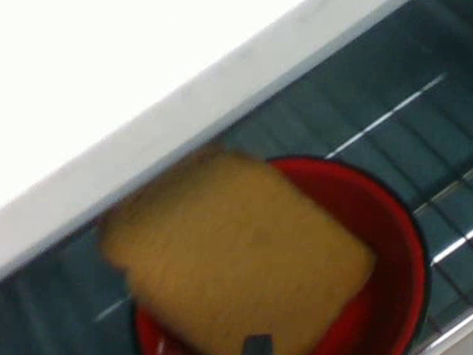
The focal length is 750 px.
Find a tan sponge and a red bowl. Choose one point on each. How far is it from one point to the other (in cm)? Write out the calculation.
Tan sponge: at (220, 246), depth ~ 39.8 cm
Red bowl: at (357, 354), depth ~ 40.4 cm
Difference across the image ~ 9.2 cm
Depth difference = 40.4 - 39.8 = 0.6 cm
Distance = sqrt(difference across the image**2 + depth difference**2) = sqrt(9.2**2 + 0.6**2) = 9.2 cm
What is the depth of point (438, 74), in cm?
55.8
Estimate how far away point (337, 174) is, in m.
0.414
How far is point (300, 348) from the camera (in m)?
0.404
